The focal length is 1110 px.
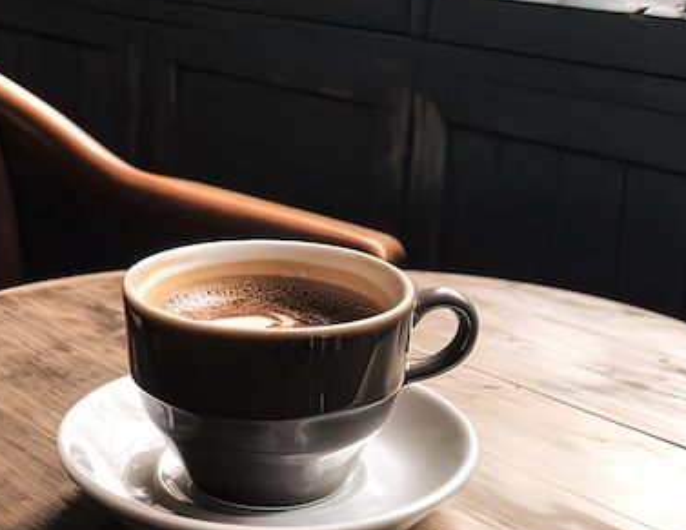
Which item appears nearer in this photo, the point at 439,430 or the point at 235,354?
the point at 235,354

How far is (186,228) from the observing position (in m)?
1.06

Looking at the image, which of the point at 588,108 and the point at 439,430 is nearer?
the point at 439,430

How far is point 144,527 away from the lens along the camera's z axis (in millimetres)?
499

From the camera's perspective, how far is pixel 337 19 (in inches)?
53.4

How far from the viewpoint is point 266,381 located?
0.48m

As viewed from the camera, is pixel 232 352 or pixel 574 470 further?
pixel 574 470

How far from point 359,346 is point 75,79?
4.62 ft

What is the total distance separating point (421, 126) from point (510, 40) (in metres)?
0.17

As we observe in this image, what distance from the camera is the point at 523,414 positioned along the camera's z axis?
70cm

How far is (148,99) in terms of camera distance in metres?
1.66

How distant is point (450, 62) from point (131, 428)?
76cm

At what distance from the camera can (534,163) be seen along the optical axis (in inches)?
48.2

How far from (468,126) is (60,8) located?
0.81 metres

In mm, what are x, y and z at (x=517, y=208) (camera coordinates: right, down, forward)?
(196, -63, 1252)

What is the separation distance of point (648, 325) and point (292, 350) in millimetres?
471

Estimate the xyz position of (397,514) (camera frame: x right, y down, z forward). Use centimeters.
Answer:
(2, 11, 50)

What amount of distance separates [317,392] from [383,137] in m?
0.89

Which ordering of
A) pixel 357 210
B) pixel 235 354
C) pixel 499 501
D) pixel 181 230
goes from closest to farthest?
pixel 235 354, pixel 499 501, pixel 181 230, pixel 357 210

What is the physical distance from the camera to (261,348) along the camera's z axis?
0.48m

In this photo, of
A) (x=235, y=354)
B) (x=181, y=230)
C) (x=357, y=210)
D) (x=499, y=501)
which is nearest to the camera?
(x=235, y=354)

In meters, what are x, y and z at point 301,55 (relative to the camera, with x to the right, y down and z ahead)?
(-0.05, -0.27, 1.42)

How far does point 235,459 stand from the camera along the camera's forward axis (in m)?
0.51
